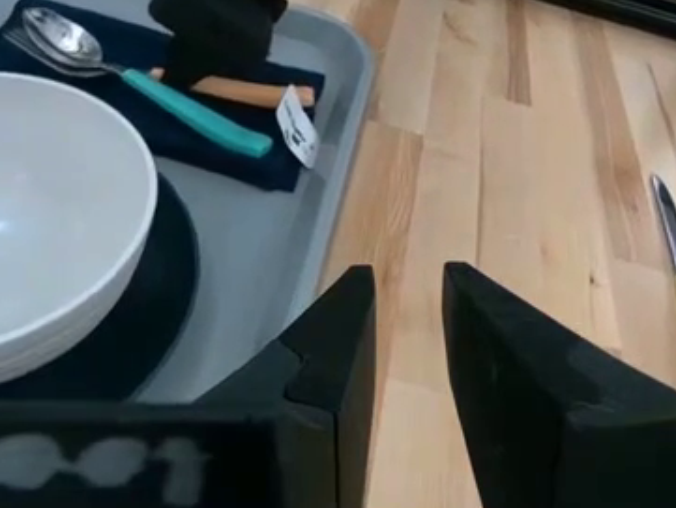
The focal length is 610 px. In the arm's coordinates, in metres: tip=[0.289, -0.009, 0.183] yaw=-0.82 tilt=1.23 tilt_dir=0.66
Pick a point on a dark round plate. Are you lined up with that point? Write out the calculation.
Dark round plate: at (161, 287)
Going straight down, the gripper lands: below the image
Error right in the image ≈ -0.069 m
Error up in the image ≈ 0.115 m
Image right, in the arm's axes = (cos(yaw), sin(yaw)) = (cos(-0.82), sin(-0.82)) = (0.682, -0.731)
Image up, in the arm's axes = (-sin(yaw), cos(yaw)) = (0.731, 0.682)
Move = error right × image right + error up × image up = -0.069 × (0.682, -0.731) + 0.115 × (0.731, 0.682) = (0.037, 0.129) m
Target = tip + move = (0.289, -0.009) + (0.037, 0.129) = (0.326, 0.120) m
Distance to move = √(0.037² + 0.129²) = 0.134 m
Lined up (within 0.02 m)? 0.134 ≥ 0.02, so no
